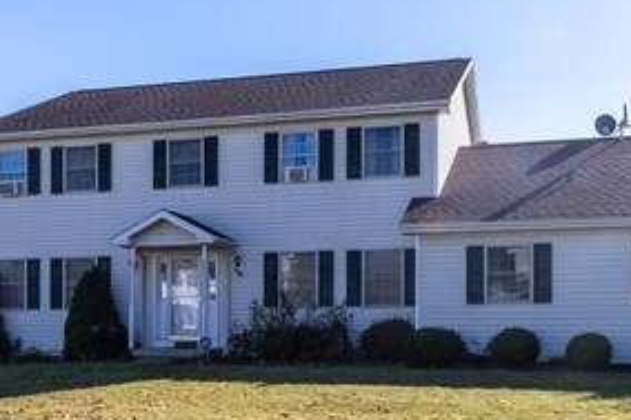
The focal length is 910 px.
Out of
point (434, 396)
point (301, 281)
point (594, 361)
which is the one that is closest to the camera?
point (434, 396)

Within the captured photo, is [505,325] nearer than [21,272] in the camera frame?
Yes

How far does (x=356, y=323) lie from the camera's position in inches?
766

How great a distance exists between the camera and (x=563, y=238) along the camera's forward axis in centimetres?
1807

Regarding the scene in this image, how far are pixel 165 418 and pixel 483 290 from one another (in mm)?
9181

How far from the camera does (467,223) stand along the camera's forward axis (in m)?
18.2

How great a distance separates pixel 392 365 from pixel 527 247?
12.2 ft

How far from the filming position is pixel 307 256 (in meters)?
20.4

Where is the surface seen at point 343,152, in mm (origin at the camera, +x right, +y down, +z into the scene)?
(634, -1276, 20338)

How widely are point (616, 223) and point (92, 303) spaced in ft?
38.1

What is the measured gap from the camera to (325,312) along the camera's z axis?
19615mm

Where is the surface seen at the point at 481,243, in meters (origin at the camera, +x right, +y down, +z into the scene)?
(3.43, 0.70, 18.59)

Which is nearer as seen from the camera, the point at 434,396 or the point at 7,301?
the point at 434,396

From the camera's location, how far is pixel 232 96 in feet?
74.1

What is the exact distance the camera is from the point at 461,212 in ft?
61.5

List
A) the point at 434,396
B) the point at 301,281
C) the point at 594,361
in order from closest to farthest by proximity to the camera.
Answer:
1. the point at 434,396
2. the point at 594,361
3. the point at 301,281

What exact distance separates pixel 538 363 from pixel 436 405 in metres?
6.46

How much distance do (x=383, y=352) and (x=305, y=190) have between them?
14.3 ft

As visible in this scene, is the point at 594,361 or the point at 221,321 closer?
the point at 594,361

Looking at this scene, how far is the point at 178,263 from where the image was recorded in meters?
21.5

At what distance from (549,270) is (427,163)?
3.58 m

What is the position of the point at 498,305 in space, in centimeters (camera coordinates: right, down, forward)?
(377, 197, 1837)

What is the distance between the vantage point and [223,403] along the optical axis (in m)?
12.5
